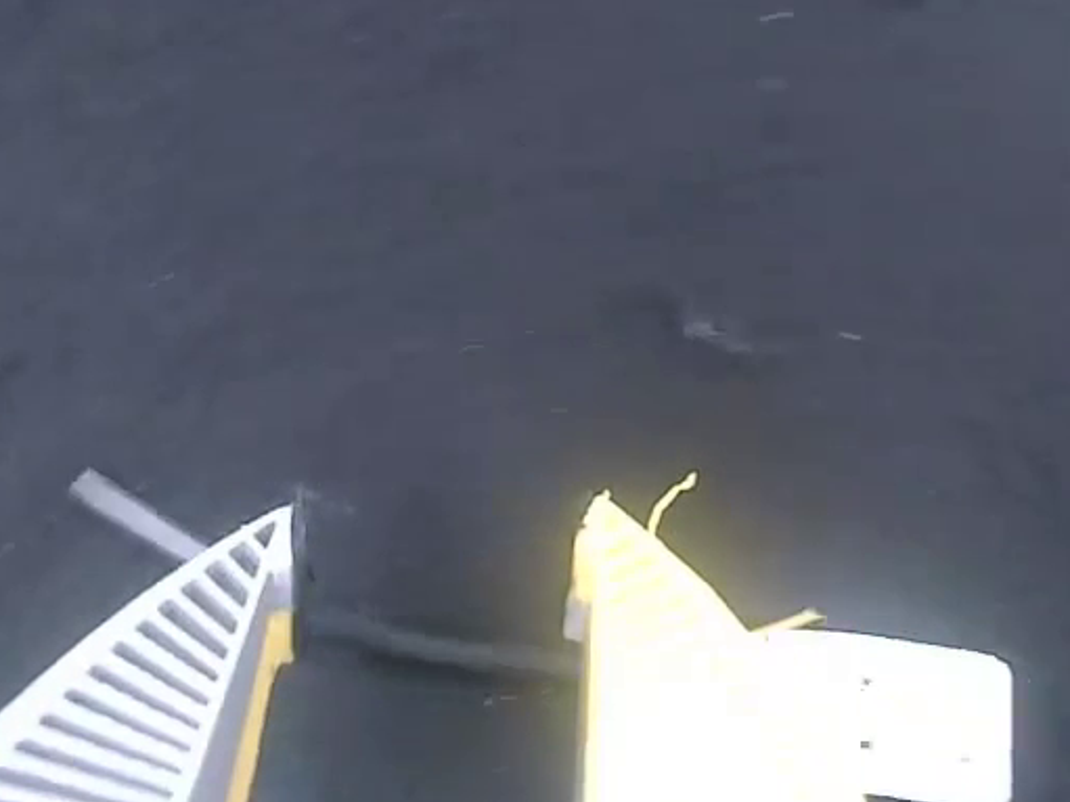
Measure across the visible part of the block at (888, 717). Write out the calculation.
Physical size ~ 3.1 cm
Edge pixels: (877, 794), (900, 640)
Size in the image = sqrt((900 - 877)**2 + (794 - 640)**2) = 156 px
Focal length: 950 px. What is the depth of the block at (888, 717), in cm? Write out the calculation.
Distance = focal length * physical size / size in the image = 950 * 3.1 / 156 = 18.9 cm
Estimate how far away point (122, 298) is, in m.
0.184
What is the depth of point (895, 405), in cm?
21.7
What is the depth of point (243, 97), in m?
0.200
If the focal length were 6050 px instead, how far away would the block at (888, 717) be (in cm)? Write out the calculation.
Distance = focal length * physical size / size in the image = 6050 * 3.1 / 156 = 120.2 cm
